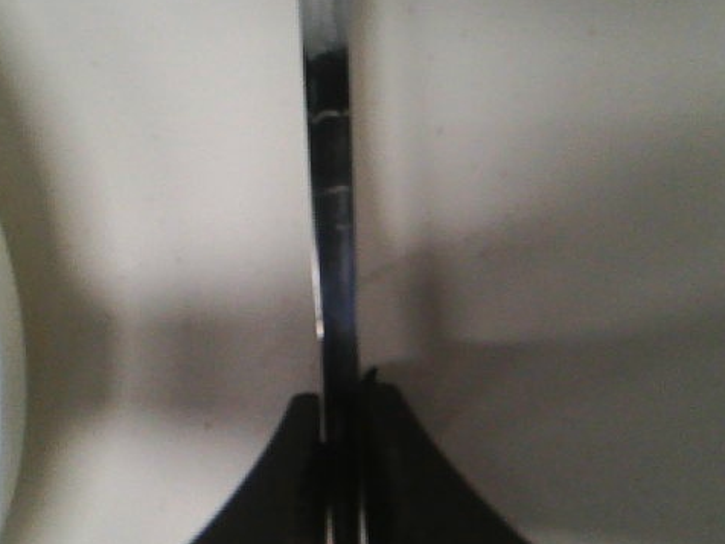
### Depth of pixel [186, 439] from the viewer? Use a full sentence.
Along the camera's viewing axis, pixel [186, 439] is 0.129 meters out.

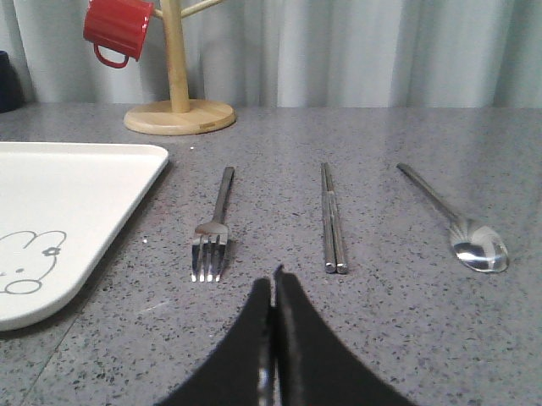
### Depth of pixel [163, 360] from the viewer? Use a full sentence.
Along the camera's viewing axis, pixel [163, 360] is 0.205 meters out.

